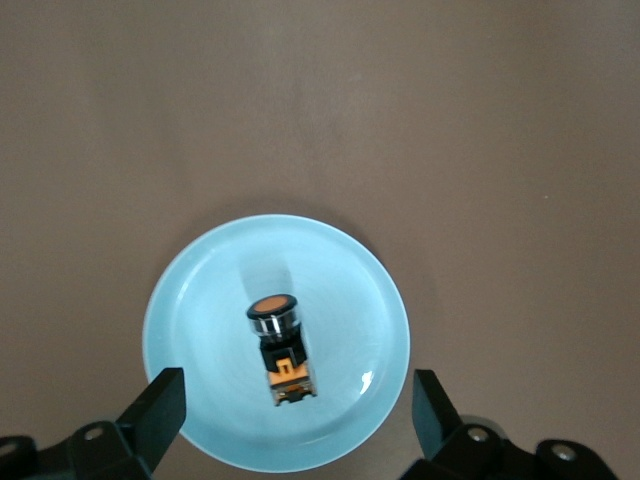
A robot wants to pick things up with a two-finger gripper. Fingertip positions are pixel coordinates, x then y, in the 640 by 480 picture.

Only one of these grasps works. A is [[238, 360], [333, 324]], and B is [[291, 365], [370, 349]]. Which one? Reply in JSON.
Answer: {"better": "A", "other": "finger_hits_object"}

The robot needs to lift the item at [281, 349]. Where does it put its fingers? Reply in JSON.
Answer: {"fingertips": [[250, 352], [321, 336]]}

